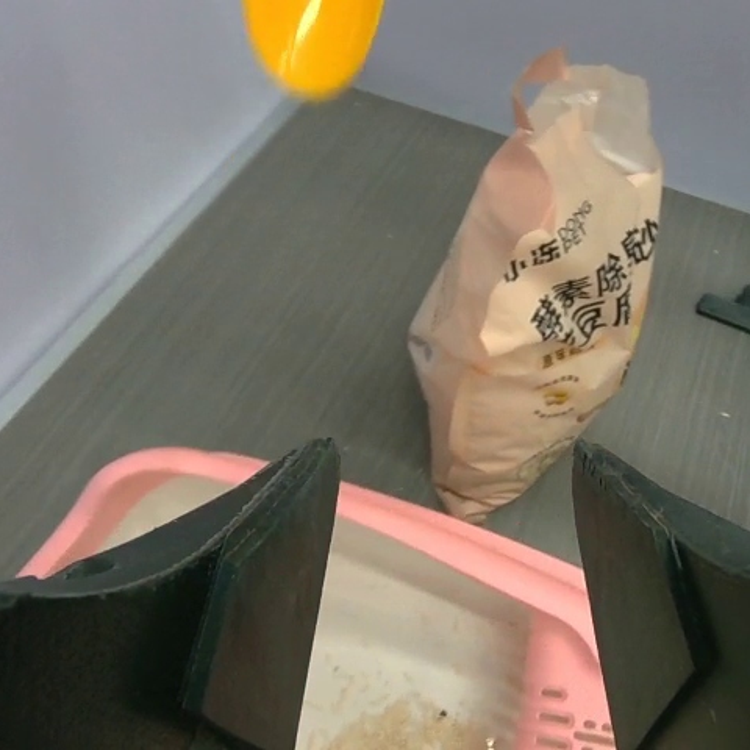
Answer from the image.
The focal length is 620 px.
Which side edge of the frame is the handle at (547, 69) farthest from: right or left?
left
Scanning sideways across the image, starting from which edge, left or right, would the handle turn up later?
left
